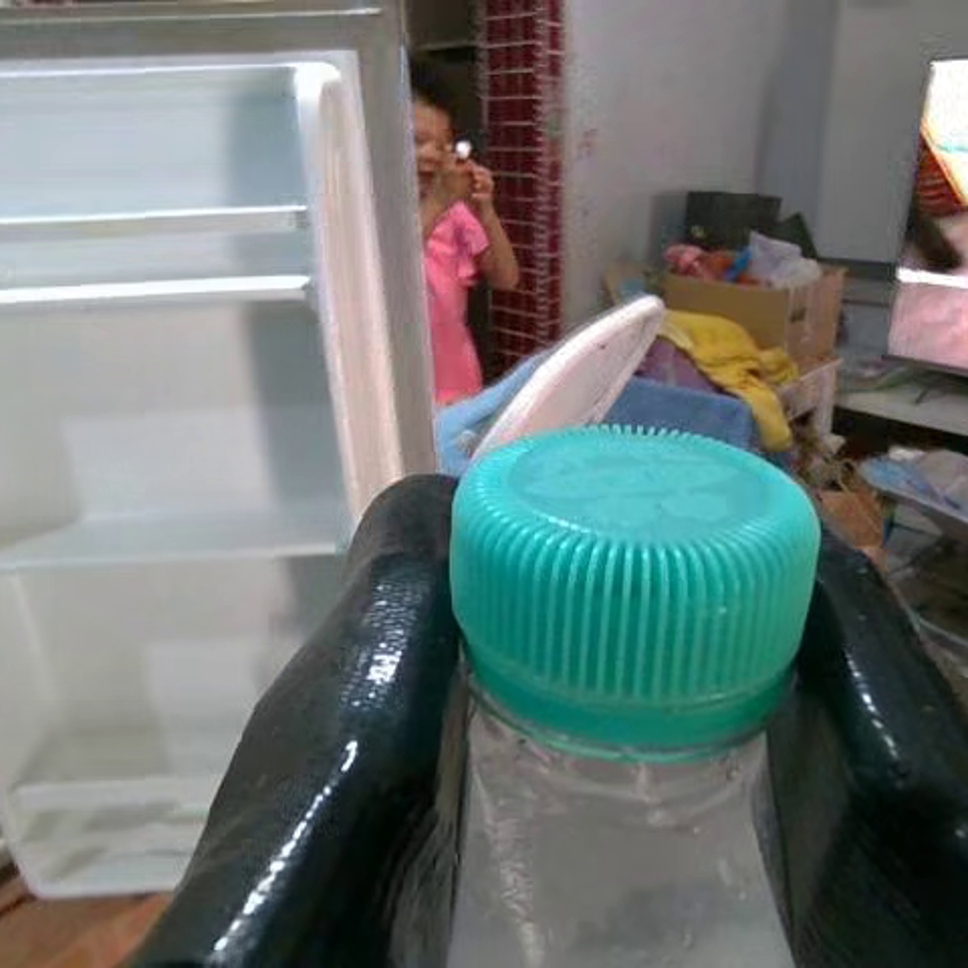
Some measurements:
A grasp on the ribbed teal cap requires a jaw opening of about 2.9 cm.
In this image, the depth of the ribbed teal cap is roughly 6.0 cm.
